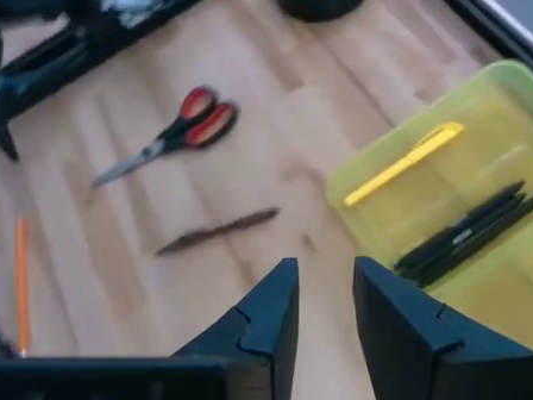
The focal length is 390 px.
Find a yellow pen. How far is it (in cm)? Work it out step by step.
Location: (447, 130)
Endpoints: (344, 203), (458, 123)
Apparent span = sqrt((458 - 344)**2 + (203 - 123)**2) = 139 px
Actual span ~ 13.9 cm
Depth = focal length * actual span / apparent span = 390 * 13.9 / 139 = 39.0 cm
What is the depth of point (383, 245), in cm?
36.6
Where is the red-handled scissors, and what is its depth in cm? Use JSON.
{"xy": [207, 118], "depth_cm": 44.3}
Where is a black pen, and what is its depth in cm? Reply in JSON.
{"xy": [443, 237], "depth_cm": 34.9}
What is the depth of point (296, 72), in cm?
44.9
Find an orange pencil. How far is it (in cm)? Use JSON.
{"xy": [22, 287], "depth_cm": 43.0}
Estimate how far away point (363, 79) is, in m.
0.43
